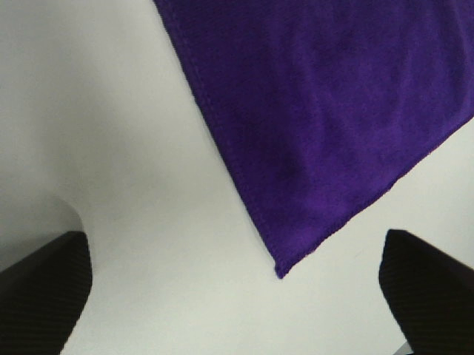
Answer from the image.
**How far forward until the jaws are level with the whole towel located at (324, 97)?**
The whole towel located at (324, 97) is 6.8 centimeters ahead.

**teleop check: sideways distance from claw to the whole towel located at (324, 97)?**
Probably 4.3 centimeters right.

